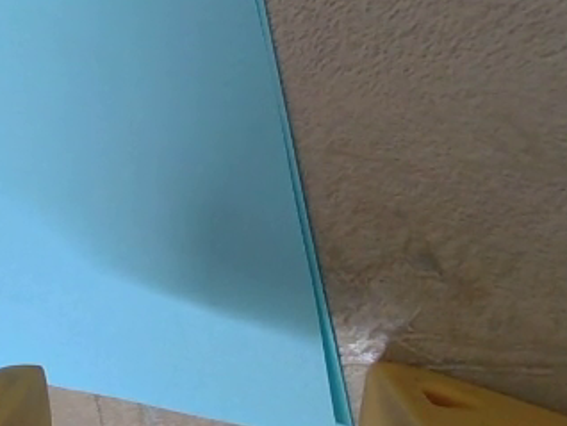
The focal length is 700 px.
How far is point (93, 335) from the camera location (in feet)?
0.408

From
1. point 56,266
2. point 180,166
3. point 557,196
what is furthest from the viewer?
point 56,266

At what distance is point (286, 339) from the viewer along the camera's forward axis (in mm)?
101

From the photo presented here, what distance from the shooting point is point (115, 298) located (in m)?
0.117

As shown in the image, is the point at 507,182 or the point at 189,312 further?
the point at 189,312

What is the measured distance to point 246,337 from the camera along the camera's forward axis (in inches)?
4.13

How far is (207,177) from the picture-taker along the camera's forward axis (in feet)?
0.313

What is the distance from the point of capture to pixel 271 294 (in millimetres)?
99

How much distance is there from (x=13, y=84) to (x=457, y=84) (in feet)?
0.229

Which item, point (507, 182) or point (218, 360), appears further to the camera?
point (218, 360)

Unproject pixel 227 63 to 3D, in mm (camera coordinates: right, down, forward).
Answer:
(-7, -19, 86)

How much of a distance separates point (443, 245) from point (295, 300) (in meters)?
0.023

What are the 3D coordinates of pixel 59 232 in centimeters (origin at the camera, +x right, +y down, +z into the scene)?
(-3.8, 0.3, 11.7)

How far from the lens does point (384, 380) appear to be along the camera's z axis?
0.090 meters

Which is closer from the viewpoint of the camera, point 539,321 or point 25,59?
point 539,321

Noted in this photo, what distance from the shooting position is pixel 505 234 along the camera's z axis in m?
0.078

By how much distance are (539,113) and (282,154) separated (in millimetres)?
30

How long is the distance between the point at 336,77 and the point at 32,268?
0.073 meters

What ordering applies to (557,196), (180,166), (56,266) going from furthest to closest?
(56,266) > (180,166) > (557,196)

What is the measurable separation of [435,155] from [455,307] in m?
0.019

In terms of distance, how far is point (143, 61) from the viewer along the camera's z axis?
9.2cm

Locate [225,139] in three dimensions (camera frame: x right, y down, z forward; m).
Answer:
(-0.008, -0.010, 0.091)
